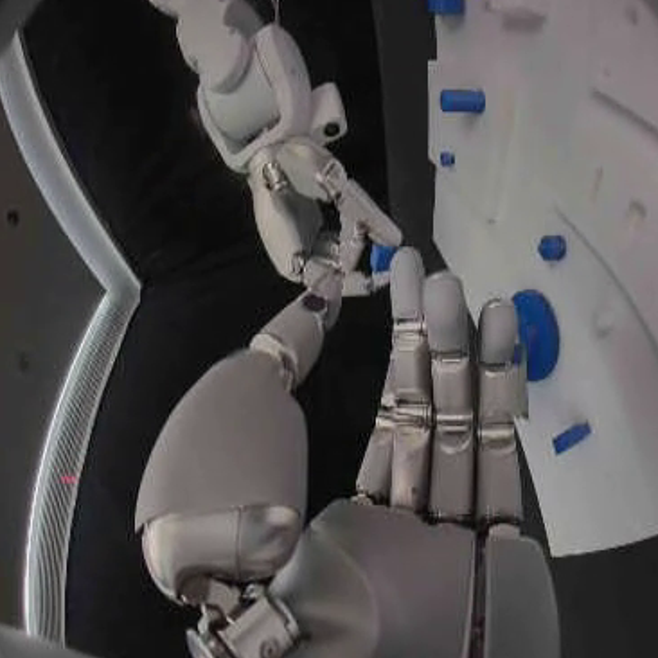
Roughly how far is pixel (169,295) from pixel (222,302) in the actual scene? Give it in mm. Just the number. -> 528
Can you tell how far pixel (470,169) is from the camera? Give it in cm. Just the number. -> 19.7
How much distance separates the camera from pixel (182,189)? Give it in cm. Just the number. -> 117.0
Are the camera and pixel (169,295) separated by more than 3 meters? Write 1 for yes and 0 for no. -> 0
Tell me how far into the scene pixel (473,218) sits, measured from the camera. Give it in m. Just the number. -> 0.232
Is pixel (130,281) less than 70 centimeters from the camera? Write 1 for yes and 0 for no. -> 0
